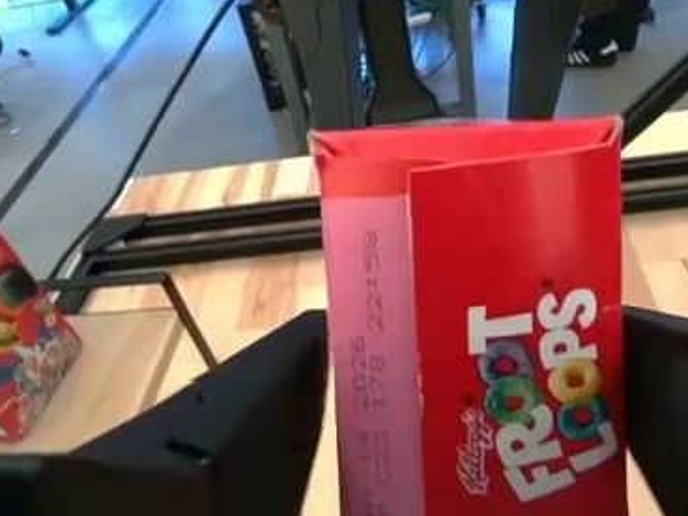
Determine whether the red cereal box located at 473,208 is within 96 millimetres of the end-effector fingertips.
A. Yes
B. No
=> A
